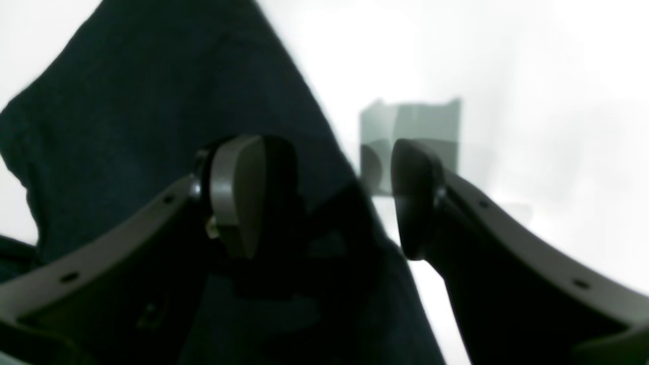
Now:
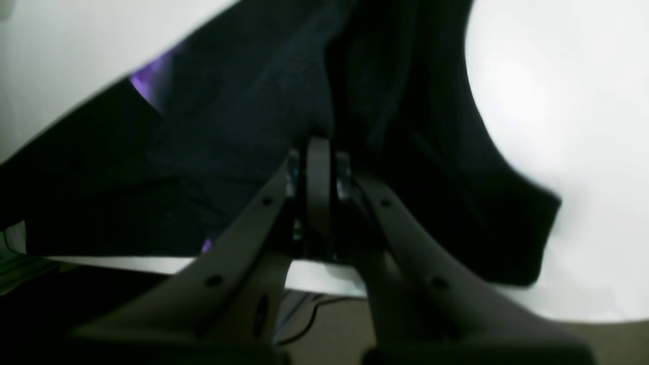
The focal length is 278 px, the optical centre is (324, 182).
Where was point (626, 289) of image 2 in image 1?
out of view
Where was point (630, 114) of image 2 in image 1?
out of view
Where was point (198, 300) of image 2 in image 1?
on the gripper
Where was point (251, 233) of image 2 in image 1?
on the gripper
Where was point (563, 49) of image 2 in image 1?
out of view
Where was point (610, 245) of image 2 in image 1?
out of view
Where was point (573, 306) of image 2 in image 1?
out of view
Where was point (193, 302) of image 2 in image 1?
on the gripper
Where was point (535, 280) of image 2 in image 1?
out of view
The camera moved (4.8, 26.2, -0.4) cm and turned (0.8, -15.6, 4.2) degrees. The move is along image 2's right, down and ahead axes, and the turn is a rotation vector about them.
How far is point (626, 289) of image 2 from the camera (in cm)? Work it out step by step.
Same point in image 1: out of view, so can't triangulate
Estimated depth: about 14.4 cm
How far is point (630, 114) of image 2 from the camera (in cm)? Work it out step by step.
Same point in image 1: out of view, so can't triangulate
Estimated depth: about 12.6 cm
